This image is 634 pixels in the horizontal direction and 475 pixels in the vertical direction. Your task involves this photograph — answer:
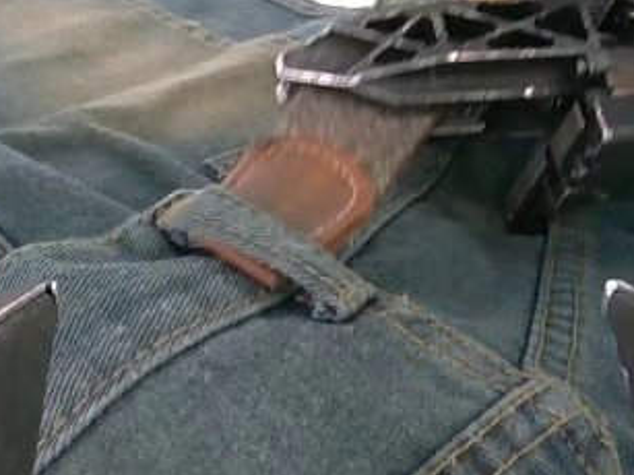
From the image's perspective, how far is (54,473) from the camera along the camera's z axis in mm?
146

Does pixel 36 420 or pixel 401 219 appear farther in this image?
pixel 401 219

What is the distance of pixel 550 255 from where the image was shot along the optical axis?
249 mm

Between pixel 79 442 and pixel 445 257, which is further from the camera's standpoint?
pixel 445 257

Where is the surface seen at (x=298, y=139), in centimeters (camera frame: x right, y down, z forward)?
(-0.5, -2.4, 20.5)

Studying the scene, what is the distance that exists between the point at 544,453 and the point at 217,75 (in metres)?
0.214

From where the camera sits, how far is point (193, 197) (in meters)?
0.197

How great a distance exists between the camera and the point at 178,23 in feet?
1.243

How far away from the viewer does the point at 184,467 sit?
150mm

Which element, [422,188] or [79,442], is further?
[422,188]

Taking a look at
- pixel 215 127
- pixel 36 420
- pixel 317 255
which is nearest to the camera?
pixel 36 420

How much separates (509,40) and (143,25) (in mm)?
209

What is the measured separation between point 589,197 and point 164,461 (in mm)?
141

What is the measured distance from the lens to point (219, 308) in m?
0.178

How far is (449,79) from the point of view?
0.676ft

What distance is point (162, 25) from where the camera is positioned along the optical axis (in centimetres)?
37.3

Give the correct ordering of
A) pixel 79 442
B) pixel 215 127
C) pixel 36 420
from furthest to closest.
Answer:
pixel 215 127
pixel 79 442
pixel 36 420

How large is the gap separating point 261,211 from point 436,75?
56mm

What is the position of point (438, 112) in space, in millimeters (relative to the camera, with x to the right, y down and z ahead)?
(31, -32, 211)

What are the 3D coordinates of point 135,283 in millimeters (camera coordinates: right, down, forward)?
(-40, 10, 177)

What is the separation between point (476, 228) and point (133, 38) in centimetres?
18.5

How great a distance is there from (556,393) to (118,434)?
0.090 metres

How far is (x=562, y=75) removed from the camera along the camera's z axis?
21.2cm
